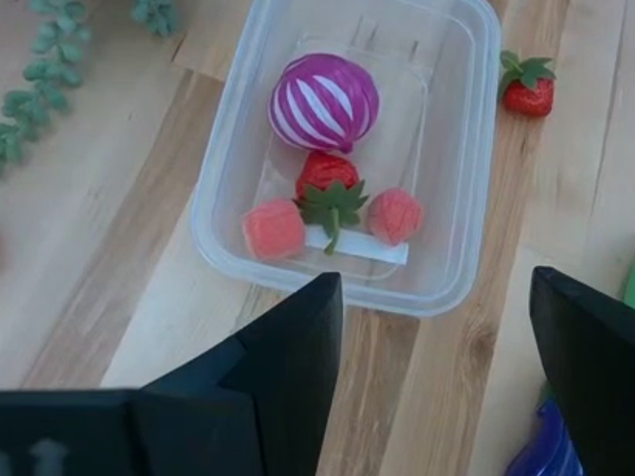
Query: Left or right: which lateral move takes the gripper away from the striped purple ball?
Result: right
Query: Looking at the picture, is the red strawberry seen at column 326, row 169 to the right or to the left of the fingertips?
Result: left
